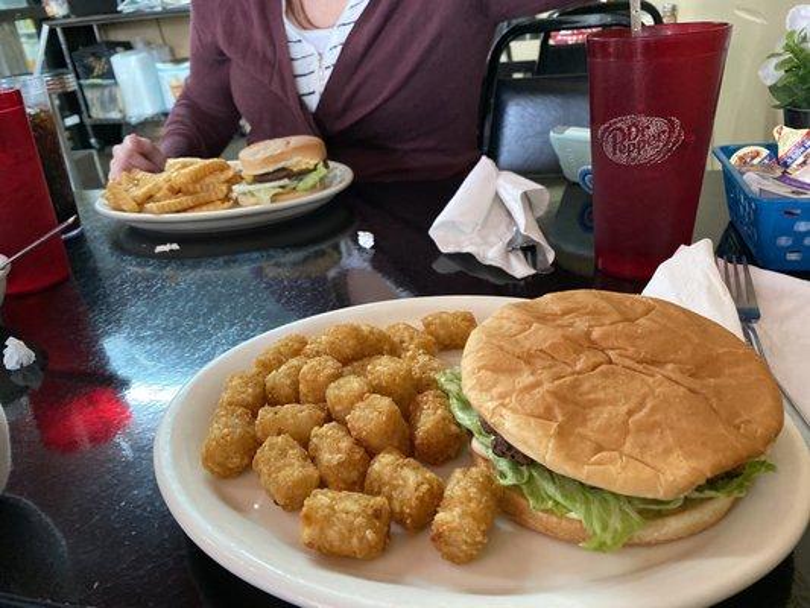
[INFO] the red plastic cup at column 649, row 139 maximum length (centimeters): 14.2
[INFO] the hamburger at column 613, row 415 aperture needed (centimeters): 11.0
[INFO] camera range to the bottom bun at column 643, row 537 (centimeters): 45.8
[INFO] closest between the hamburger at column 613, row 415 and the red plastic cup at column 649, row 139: hamburger
